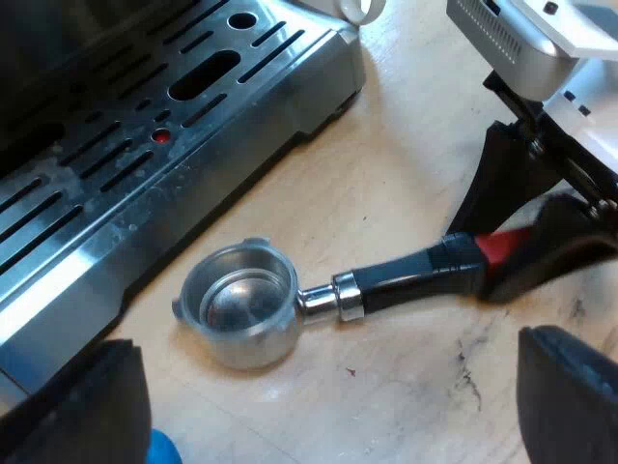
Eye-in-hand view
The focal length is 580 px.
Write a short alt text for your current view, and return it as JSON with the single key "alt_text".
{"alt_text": "Robot gripper at the black handle of a portafilter next to a metal drip tray"}
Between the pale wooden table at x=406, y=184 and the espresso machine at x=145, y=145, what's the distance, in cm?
distance from the pale wooden table at x=406, y=184 to the espresso machine at x=145, y=145 is roughly 16.7 cm
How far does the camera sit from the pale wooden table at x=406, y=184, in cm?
Measured from the camera, the pale wooden table at x=406, y=184 is 38.8 cm away.
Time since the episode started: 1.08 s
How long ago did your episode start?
The episode started 1.08 s ago.
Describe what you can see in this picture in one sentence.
A robot gripper with black fingers is at the handle of a metal portafilter on a pale, worn surface, beside the slotted metal drip tray of a coffee machine.
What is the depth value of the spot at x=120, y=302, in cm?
In camera coordinates, the spot at x=120, y=302 has a depth of 30.6 cm.
